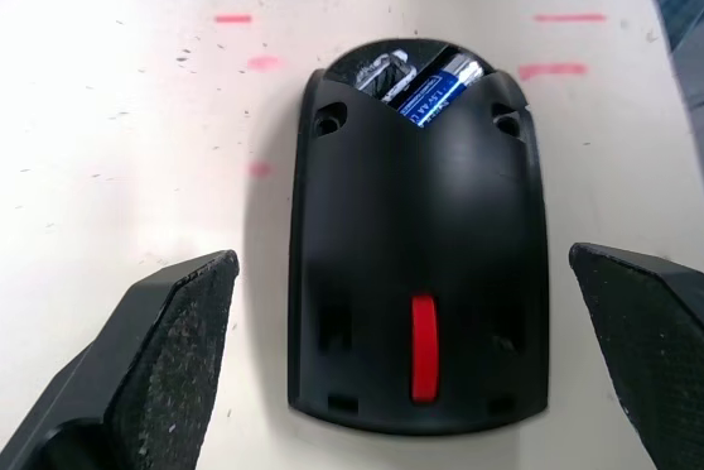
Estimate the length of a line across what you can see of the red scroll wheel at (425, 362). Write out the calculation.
Actual size ≈ 2.1 cm
Edge pixels: (425, 295), (425, 402)
Size in pixels = 402 - 295 = 107 px
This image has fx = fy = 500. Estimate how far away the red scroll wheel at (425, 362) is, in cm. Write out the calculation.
Distance = focal length × actual size / size in pixels = 500 × 2.1 / 107 = 9.8 cm
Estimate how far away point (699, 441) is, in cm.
6.4
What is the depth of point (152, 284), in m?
0.073
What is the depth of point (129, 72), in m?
0.147
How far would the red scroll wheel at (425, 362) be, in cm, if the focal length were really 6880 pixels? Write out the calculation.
Distance = focal length × actual size / size in pixels = 6880 × 2.1 / 107 = 135.0 cm
